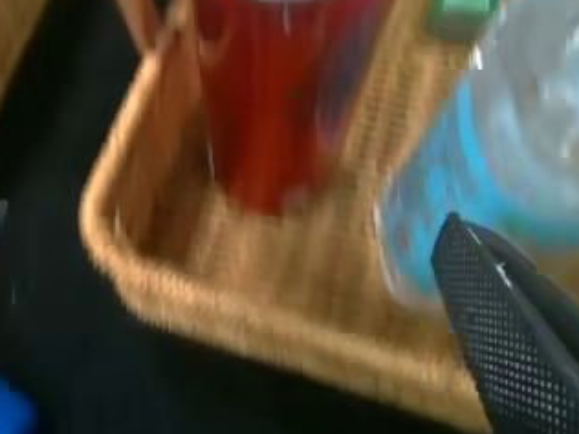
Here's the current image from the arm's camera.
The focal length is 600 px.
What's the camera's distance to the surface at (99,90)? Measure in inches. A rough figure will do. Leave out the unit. 12
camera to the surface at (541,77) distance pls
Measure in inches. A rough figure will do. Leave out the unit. 6
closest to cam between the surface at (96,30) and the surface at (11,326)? surface at (11,326)
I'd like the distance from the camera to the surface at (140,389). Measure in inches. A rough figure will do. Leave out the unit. 10
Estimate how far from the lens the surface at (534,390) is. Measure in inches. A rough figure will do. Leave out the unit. 4
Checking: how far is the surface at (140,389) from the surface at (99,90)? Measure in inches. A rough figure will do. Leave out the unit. 6
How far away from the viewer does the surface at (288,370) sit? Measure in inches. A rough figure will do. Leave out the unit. 10
